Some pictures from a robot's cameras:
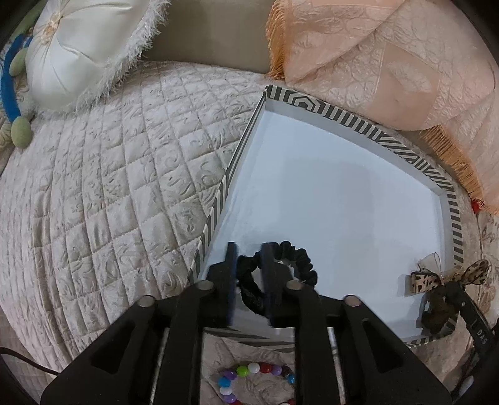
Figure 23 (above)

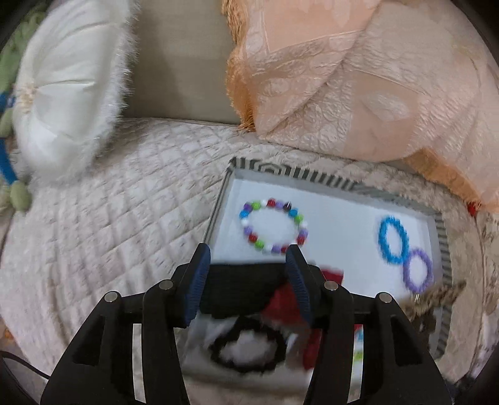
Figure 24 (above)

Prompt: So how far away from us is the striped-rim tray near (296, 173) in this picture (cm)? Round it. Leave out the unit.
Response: 21

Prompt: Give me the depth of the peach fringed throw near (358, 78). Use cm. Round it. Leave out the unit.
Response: 18

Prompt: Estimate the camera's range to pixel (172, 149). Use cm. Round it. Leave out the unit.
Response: 27

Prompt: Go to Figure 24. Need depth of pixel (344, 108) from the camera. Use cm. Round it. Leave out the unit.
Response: 22

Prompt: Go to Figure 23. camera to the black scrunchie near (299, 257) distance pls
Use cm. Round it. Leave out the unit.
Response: 14

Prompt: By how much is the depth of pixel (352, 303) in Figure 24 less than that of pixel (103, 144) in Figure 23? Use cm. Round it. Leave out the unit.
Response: 12

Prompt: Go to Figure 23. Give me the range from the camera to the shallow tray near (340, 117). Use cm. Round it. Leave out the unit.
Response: 19

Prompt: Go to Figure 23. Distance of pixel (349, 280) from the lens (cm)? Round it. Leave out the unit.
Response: 14

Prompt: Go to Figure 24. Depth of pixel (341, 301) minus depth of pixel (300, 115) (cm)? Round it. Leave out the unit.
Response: -18

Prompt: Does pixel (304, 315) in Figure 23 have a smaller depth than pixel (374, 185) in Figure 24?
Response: Yes.

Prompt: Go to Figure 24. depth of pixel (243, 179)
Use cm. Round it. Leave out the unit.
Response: 23

